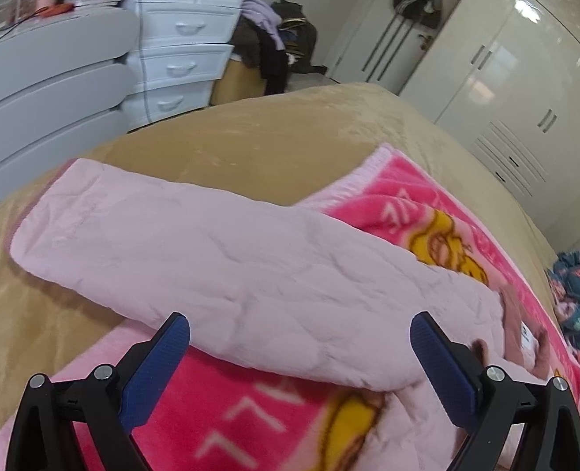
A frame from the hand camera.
### I'd like to know how much farther the tan bedspread at pixel (277,136) is than the spot at pixel (487,370) from where the camera is.
It's 0.394 metres deeper.

### Let me know the depth of the spot at pixel (171,42).
0.803 metres, roughly.

### The spot at pixel (359,168) closer than 1 metre to the lens?
Yep

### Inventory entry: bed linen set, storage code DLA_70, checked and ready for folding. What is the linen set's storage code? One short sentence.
The storage code is DLA_70.

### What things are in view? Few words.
Pale pink cloth, bright pink patterned fabric, tan bed cover, pale drawers

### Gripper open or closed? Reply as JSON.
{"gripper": "open"}

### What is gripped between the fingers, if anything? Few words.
Nothing is gripped

